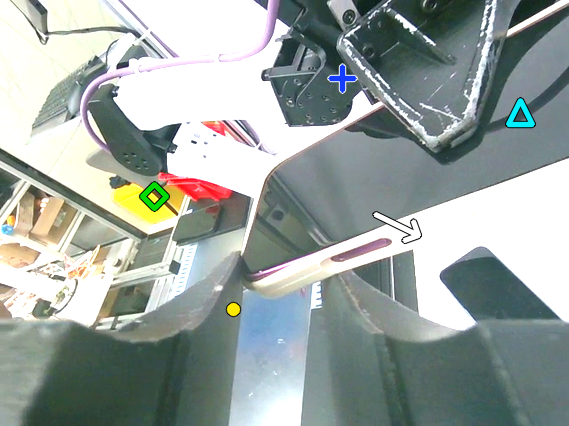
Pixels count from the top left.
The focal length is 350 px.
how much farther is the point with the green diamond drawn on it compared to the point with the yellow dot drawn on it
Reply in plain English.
The point with the green diamond drawn on it sits 2.166 metres further back.
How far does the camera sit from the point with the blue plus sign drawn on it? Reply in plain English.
Maybe 0.259 metres.
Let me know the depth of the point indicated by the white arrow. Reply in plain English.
Around 0.095 metres.
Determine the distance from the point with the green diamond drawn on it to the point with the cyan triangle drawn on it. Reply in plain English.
Around 2.381 metres, point to point.
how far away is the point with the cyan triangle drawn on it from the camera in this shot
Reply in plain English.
Somewhere near 0.091 metres.
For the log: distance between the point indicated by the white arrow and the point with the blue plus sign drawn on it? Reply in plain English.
roughly 0.197 metres
